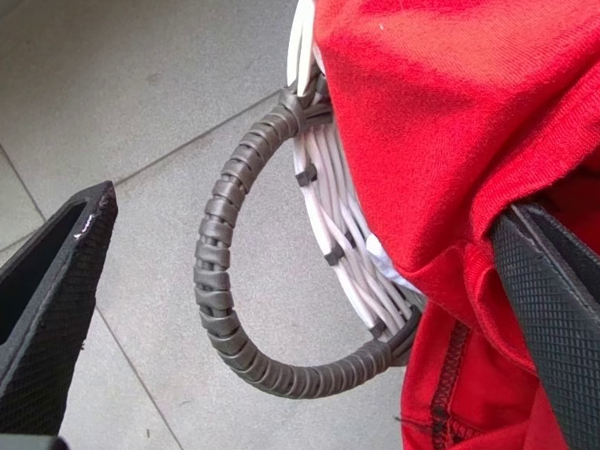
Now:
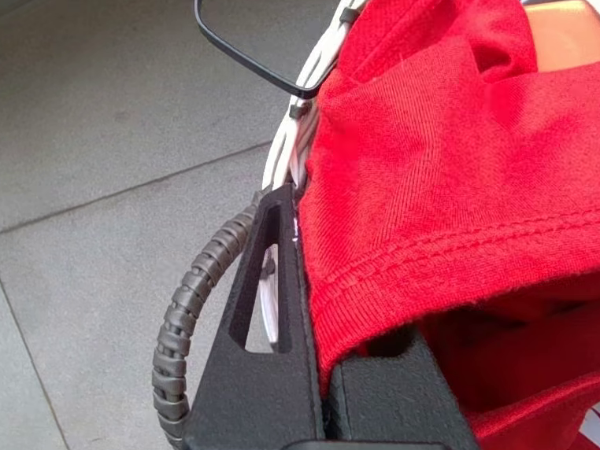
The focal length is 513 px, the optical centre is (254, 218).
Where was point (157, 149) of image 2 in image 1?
[194, 105]
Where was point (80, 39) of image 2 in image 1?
[101, 7]
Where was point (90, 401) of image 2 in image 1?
[173, 366]
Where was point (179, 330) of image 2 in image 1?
[213, 239]
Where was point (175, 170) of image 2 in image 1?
[216, 123]
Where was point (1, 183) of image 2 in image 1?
[53, 168]
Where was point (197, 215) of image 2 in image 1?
hidden
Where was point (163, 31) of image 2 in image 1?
out of view
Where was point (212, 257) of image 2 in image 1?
[239, 160]
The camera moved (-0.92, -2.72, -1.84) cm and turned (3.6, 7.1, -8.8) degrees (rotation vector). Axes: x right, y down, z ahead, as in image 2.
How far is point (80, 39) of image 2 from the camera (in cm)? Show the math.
In image 1: (101, 7)
Lens distortion: small
Without the rotation = (101, 7) rotated by (-3.6, -7.1, 8.8) degrees = (67, 10)
Parallax in y = 10 − 39 = -29 px
Pixels from centre = 10 − 218 = -208 px
Depth = (focal length × move down − pixels from centre × move ahead) / parallax = (513 × (-2.72) − (-208) × (-1.84)) / (-29) = (-1395.36 − 382.72) / (-29) = -1778.08 / (-29) = 61.3 cm
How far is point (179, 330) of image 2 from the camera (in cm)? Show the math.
In image 1: (213, 239)
Lens distortion: small
Without the rotation = (213, 239) rotated by (-3.6, -7.1, 8.8) degrees = (143, 260)
Parallax in y = 260 − 330 = -70 px
Pixels from centre = 260 − 218 = 42 px
Depth = (focal length × move down − pixels from centre × move ahead) / parallax = (513 × (-2.72) − 42 × (-1.84)) / (-70) = (-1395.36 − (-77.28)) / (-70) = -1318.08 / (-70) = 18.8 cm
